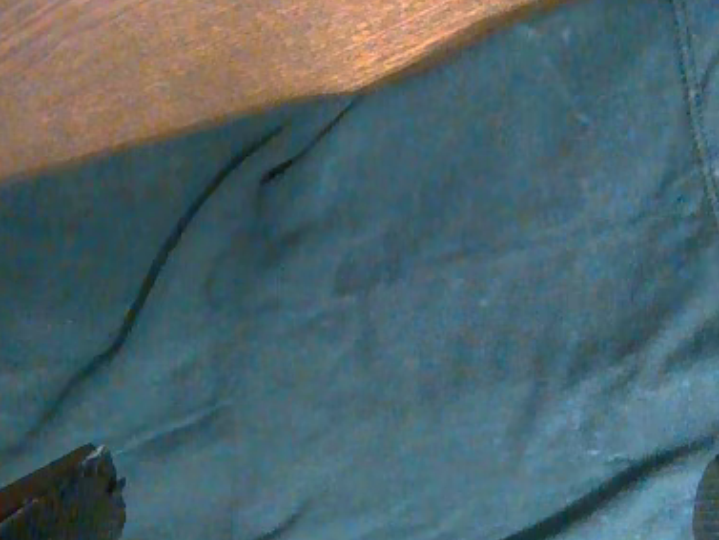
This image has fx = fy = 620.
How long is a straight line from the fingertips to the fabric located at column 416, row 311? Use a full sentence.
Answer: From the end effector fingertips to the fabric it is 14.9 centimeters.
